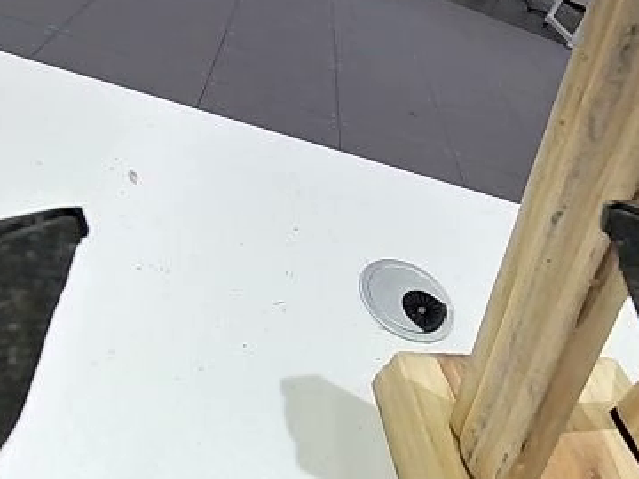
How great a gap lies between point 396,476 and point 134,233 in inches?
6.88

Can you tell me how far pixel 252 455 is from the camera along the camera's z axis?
0.727ft

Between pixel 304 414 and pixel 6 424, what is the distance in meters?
0.170

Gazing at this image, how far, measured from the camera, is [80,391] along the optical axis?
0.728 feet

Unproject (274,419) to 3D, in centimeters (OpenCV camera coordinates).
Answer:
(-1.8, 7.5, 23.5)

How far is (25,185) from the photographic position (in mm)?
292

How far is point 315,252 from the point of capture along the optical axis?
320 millimetres

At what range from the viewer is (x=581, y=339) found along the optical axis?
168 mm

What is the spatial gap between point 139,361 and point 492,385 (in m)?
0.144

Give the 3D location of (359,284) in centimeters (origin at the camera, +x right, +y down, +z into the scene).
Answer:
(2.3, 2.6, 31.2)

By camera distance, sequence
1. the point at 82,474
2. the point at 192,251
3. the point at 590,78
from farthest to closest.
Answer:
the point at 192,251 → the point at 82,474 → the point at 590,78

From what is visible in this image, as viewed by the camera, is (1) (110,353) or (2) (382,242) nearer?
(1) (110,353)

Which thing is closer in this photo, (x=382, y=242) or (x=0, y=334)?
(x=0, y=334)

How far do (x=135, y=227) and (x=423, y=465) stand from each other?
18.4 cm

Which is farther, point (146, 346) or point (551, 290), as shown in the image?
point (146, 346)

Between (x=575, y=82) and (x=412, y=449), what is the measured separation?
16.2 centimetres

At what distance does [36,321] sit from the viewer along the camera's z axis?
3.50 inches

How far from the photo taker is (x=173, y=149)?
0.352m

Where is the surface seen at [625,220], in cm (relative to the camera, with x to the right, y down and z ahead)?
(5.1, -0.3, 8.5)

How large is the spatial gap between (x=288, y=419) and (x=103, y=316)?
92mm

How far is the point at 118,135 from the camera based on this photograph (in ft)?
1.132

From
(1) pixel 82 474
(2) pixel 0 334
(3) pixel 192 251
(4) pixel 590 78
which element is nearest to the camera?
(2) pixel 0 334

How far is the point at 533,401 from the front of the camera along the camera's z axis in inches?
7.20
